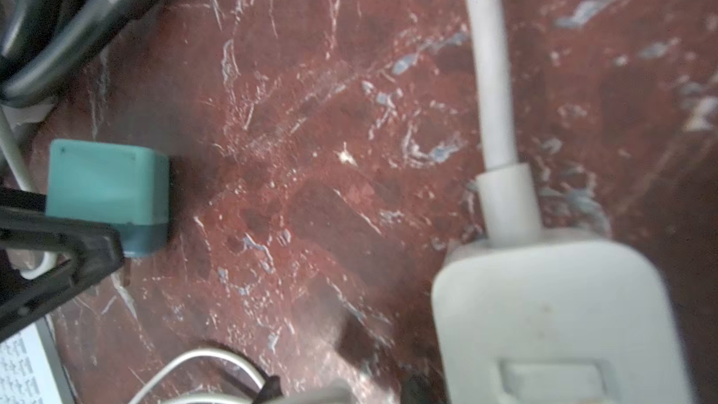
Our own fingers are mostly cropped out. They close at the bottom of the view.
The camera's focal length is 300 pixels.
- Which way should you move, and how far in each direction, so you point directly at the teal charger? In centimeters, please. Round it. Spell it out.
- left: ten centimetres and up: four centimetres
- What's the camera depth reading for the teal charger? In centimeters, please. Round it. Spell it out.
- thirteen centimetres
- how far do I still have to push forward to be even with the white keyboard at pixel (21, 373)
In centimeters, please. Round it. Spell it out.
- ten centimetres
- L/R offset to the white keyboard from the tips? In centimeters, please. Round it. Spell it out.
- left: twenty-six centimetres
